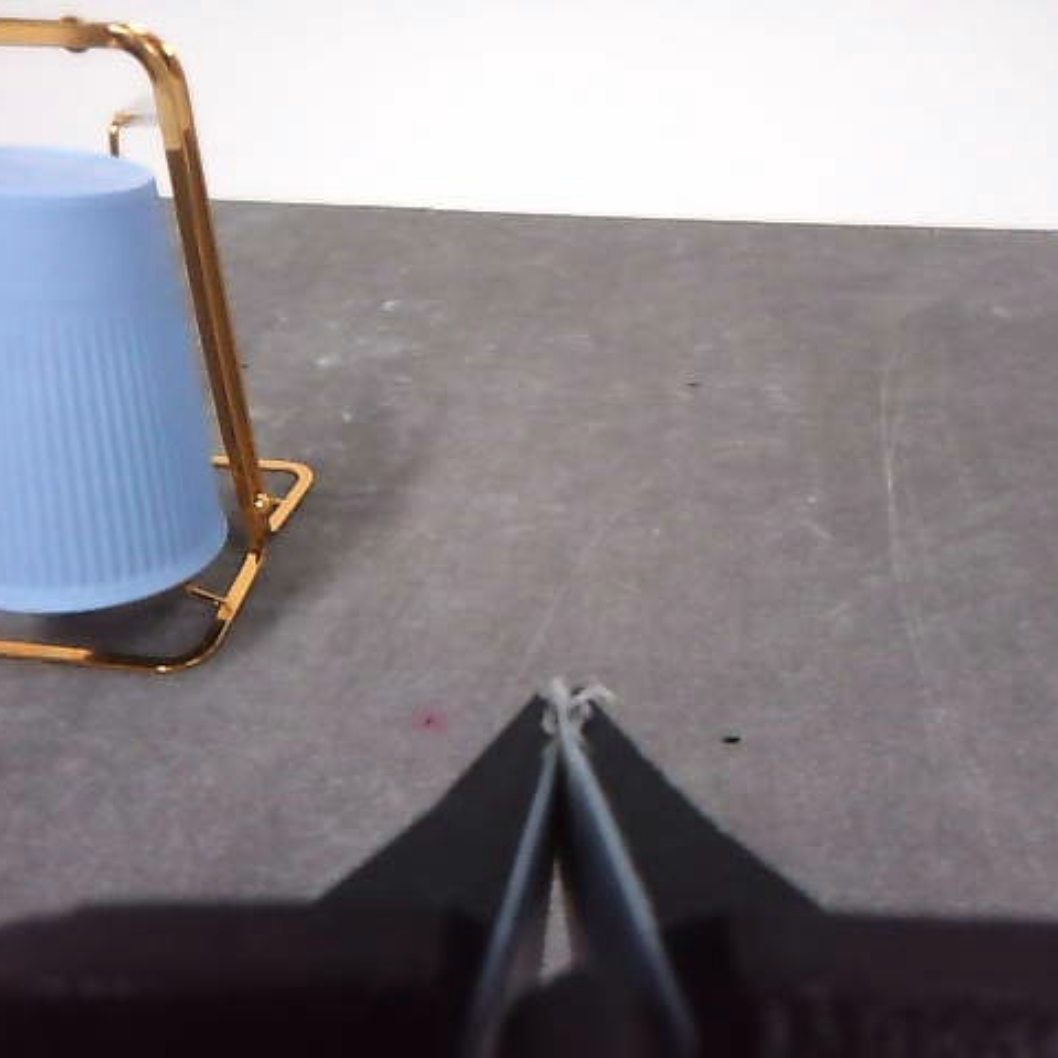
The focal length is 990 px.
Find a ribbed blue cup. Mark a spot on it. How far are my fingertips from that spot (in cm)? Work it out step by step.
Where the fingertips would meet: at (570, 717), depth: about 13.4 cm
Ribbed blue cup: at (65, 479), depth: about 25.5 cm
Ahead = object depth - fingertip depth = 25.5 - 13.4 = 12.1 cm
Right of the fingertips: about -12.9 cm
Down from the fingertips: about -3.8 cm
Total distance = sqrt(ahead^2 + right^2 + down^2) = sqrt(12.1^2 + (-12.9)^2 + (-3.8)^2) = 18.1 cm
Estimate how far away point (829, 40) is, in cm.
66.5
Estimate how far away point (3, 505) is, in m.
0.256
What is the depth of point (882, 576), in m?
0.363
